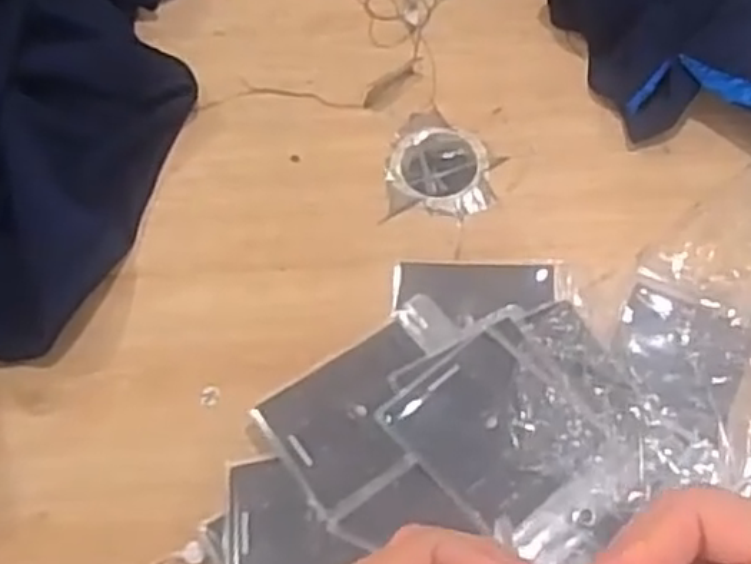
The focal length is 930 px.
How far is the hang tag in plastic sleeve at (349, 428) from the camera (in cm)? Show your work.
Edges: (353, 346), (468, 529)
Real size ≈ 12.7 cm
Size in the image = √((468 - 353)² + (529 - 346)²) = 216 px
Distance = focal length × real size / size in the image = 930 × 12.7 / 216 = 54.7 cm
